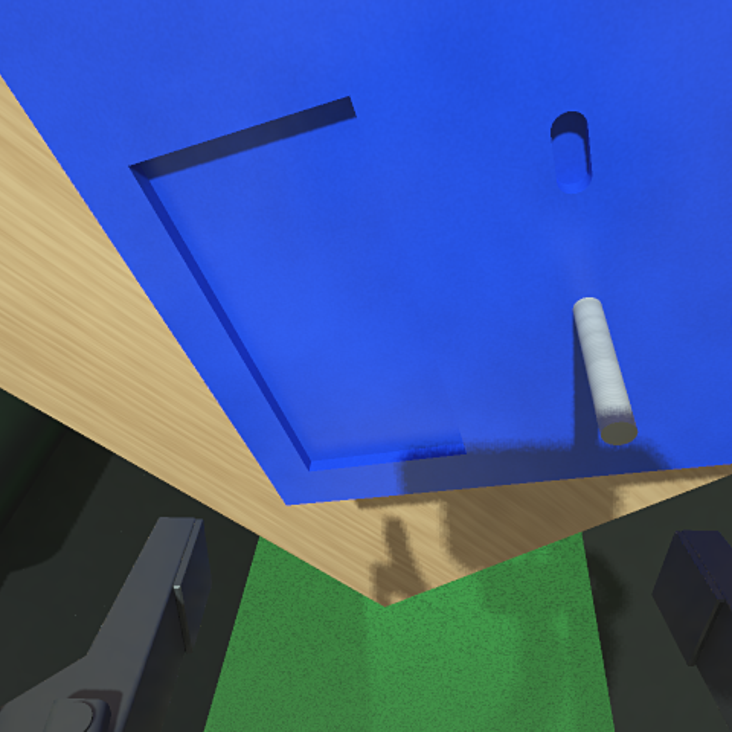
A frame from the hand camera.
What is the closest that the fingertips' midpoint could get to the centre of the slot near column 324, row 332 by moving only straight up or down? about 31 mm
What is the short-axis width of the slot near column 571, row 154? about 7 mm
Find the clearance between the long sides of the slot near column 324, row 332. about 51 mm
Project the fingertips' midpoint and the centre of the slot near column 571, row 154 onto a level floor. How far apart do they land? about 56 mm
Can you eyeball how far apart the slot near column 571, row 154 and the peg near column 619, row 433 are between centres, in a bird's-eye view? about 38 mm
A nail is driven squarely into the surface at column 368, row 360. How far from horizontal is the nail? about 90°
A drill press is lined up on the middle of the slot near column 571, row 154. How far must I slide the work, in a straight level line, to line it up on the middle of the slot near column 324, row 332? about 71 mm
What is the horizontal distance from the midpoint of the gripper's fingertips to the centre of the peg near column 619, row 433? about 36 mm
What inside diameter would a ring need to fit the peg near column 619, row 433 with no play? about 6 mm
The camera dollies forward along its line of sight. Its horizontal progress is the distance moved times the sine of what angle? about 43°
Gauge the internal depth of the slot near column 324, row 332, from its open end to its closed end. about 4 mm
